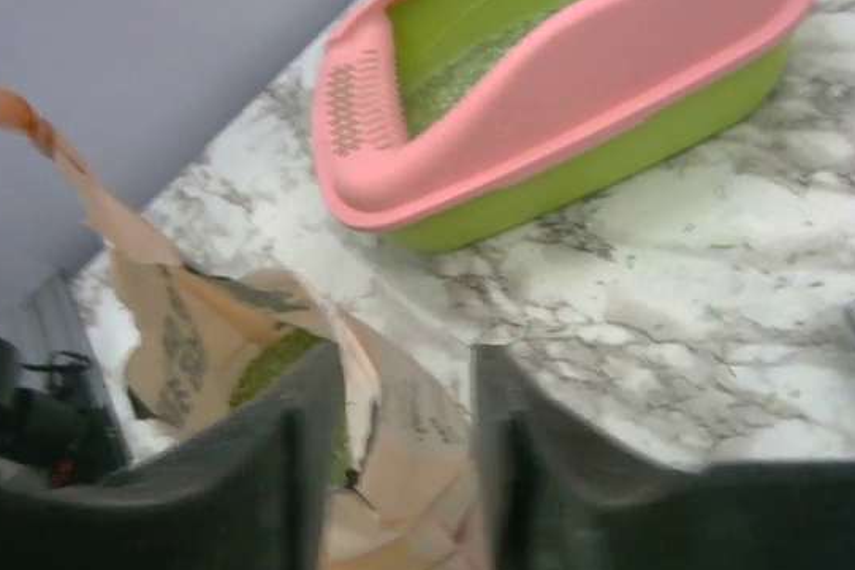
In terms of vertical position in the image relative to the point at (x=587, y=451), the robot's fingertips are further up.
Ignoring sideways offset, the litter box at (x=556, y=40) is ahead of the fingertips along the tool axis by 24 cm.
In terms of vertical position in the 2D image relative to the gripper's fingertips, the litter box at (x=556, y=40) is further up.
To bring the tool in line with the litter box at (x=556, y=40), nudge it right.
